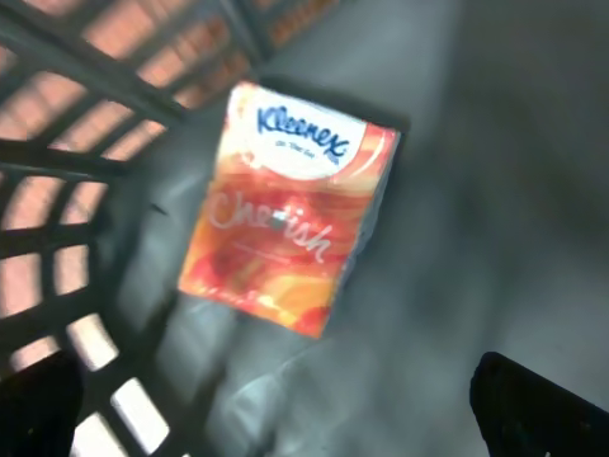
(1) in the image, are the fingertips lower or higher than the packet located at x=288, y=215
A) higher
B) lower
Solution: B)
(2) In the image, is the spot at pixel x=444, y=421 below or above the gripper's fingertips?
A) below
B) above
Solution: A)
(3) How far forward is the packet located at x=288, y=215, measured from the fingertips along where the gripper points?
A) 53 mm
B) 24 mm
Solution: A)
